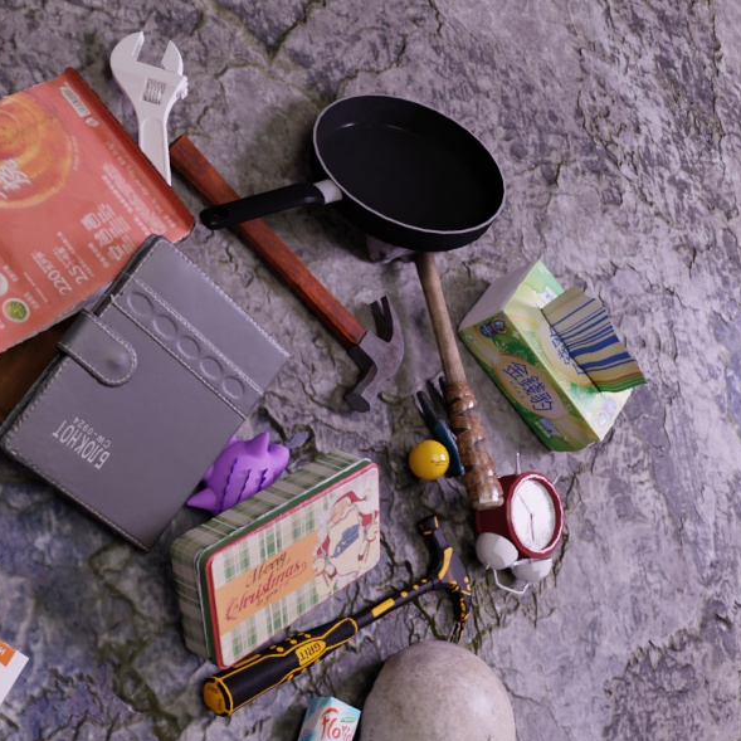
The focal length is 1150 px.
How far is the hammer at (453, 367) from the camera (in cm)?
118.3
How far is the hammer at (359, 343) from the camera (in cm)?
109.9
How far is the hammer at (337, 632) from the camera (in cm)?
104.8
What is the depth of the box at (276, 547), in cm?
98.2
